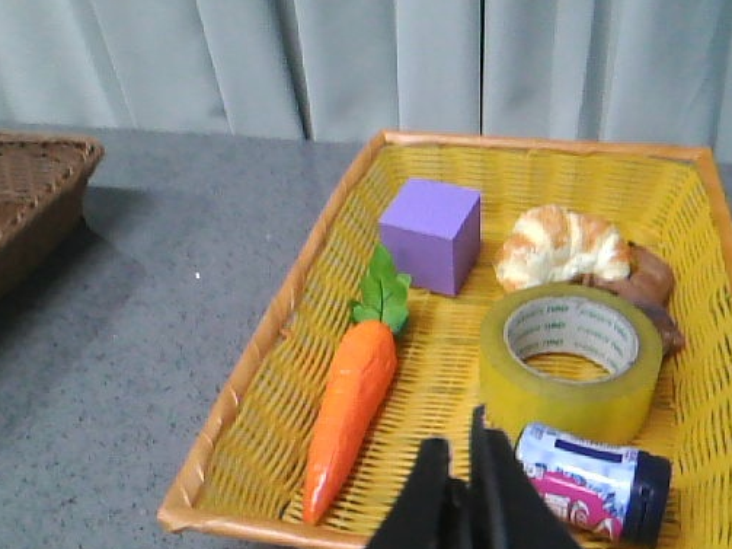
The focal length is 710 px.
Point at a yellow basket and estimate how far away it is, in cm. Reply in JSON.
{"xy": [268, 344], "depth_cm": 43.3}
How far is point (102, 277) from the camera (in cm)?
59.1
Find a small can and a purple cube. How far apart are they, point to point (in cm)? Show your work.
Small can: at (593, 484), depth ≈ 35.7 cm
Purple cube: at (430, 235), depth ≈ 50.4 cm
Difference across the image ≈ 16.1 cm
Depth difference = 50.4 − 35.7 = 14.7 cm
Total distance = √(difference across the image² + depth difference²) = √(16.1² + 14.7²) = 21.8 cm
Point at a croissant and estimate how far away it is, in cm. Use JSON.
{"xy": [565, 246], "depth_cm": 51.9}
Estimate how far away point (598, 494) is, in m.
0.355
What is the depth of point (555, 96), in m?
0.727
